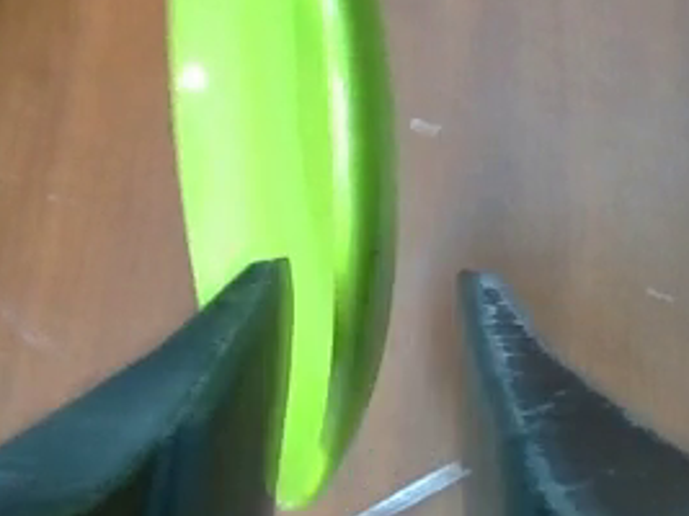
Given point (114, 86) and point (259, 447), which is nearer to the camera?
point (259, 447)

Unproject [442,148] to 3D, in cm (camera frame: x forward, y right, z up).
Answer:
(37.6, 3.7, 4.2)

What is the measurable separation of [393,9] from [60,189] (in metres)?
0.171

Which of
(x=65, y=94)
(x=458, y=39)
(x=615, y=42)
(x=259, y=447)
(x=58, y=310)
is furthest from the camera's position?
(x=65, y=94)

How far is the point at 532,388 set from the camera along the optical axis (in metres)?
0.099

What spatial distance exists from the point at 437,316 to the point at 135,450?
0.279 m

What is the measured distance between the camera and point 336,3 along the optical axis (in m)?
0.138

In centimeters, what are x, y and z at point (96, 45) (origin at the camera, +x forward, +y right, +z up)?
(47.4, -11.6, 10.0)

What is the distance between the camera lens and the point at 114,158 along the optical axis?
1.474ft

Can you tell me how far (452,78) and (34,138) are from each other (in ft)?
0.682

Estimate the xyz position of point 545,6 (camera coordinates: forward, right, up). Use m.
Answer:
(0.371, 0.077, 0.096)

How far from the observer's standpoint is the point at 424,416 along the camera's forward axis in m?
0.353

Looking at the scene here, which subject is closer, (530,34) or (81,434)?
(81,434)

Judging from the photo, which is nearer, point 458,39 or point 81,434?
point 81,434

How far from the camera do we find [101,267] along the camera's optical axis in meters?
0.435

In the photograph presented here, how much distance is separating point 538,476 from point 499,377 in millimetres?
24

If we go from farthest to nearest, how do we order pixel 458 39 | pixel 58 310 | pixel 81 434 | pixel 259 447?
1. pixel 58 310
2. pixel 458 39
3. pixel 259 447
4. pixel 81 434

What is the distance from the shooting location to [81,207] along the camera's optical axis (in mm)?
450

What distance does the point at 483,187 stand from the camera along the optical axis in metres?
0.364

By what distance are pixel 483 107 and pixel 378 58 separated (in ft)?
0.769

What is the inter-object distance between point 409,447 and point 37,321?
181 mm

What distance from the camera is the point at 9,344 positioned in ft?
1.471

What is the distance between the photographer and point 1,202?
0.474m
